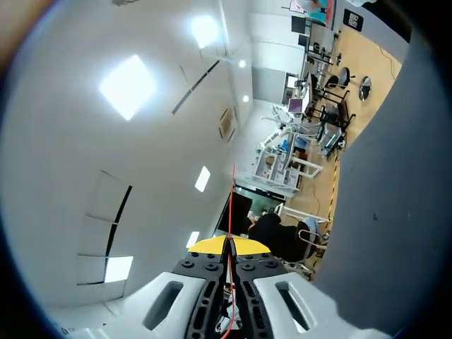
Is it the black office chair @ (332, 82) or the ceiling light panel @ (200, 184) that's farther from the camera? As for the black office chair @ (332, 82) and the ceiling light panel @ (200, 184), the farther away is the ceiling light panel.
